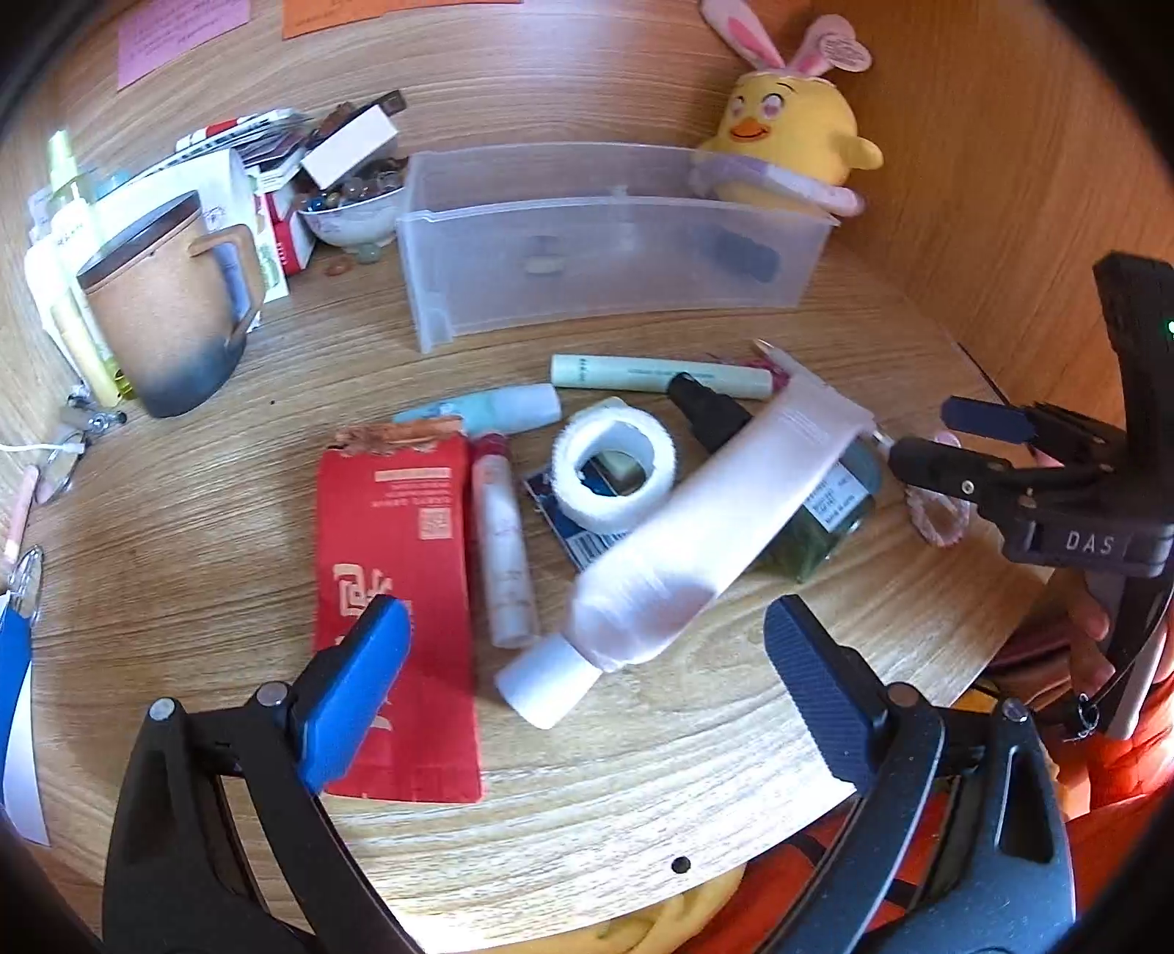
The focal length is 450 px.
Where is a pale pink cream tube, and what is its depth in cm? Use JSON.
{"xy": [633, 601], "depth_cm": 11.7}
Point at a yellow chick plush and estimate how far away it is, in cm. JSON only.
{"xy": [797, 124], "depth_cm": 26.8}
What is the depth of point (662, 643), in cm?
11.4
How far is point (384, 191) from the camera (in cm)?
26.1
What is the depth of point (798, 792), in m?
0.11
